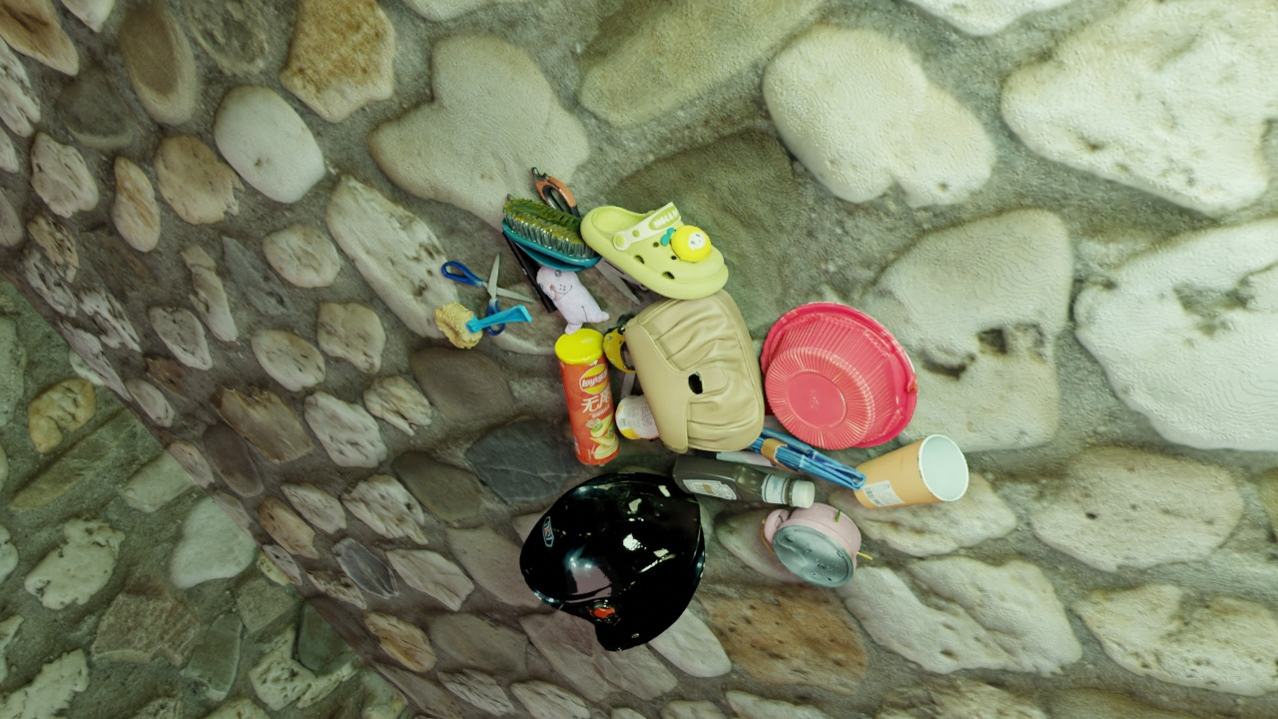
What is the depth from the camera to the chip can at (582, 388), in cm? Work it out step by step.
Opposite edges: (575, 330), (601, 465)
True span across the line of sight ≈ 19.9 cm
Span in pixels = √((601 − 575)² + (465 − 330)²) = 137 px
Focal length ≈ 920 px
Distance = focal length × true span ÷ span in pixels = 920 × 19.9 ÷ 137 = 133.6 cm
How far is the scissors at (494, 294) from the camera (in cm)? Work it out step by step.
Opposite edges: (457, 261), (493, 335)
True span across the line of sight ≈ 12.2 cm
Span in pixels = √((493 − 457)² + (335 − 261)²) = 82 px
Distance = focal length × true span ÷ span in pixels = 920 × 12.2 ÷ 82 = 136.9 cm
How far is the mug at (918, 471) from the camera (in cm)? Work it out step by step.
Opposite edges: (854, 491), (969, 479)
True span across the line of sight ≈ 13.8 cm
Span in pixels = √((969 − 854)² + (491 − 479)²) = 116 px
Distance = focal length × true span ÷ span in pixels = 920 × 13.8 ÷ 116 = 109.4 cm
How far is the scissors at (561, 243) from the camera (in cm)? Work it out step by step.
Opposite edges: (531, 168), (637, 304)
True span across the line of sight ≈ 22.1 cm
Span in pixels = √((637 − 531)² + (304 − 168)²) = 172 px
Distance = focal length × true span ÷ span in pixels = 920 × 22.1 ÷ 172 = 118.2 cm
